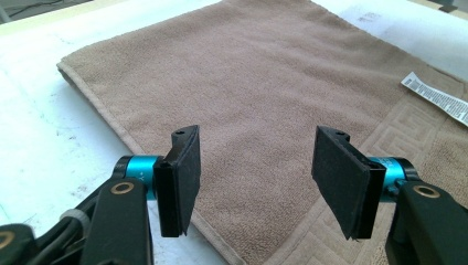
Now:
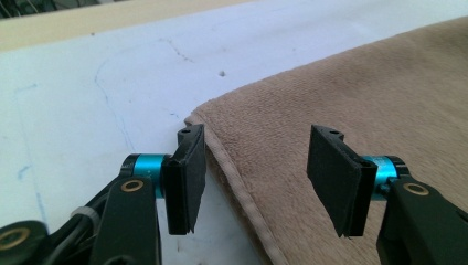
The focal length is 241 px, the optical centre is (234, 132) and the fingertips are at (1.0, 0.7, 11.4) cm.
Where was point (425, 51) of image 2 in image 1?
[240, 8]
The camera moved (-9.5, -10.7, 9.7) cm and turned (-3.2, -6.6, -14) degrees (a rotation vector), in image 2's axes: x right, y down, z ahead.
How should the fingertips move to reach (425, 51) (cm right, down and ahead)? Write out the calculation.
Match in image 1: (240, 8)
Lens distortion: small
Corrected for the turn = (240, 8) rotated by (3.2, 6.6, 14) degrees = (301, -3)
Parallax in x = 301 - 425 = -124 px
Pixels from centre = 301 - 234 = 67 px
Depth = (focal length * move right - pixels from centre * move ahead) / parallax = (241 * (-9.5) - 67 * 9.7) / (-124) = (-2289.5 - 649.9) / (-124) = -2939.4 / (-124) = 23.7 cm
Right of the camera ~ 19.1 cm
Down from the camera ~ -8.1 cm
Offset = (right, down, depth) - fingertips = (19.1, -8.1, 23.7) - (1.0, 0.7, 11.4) = (18.1, -8.8, 12.3) cm
If I closed now, would that point be between the fingertips? no
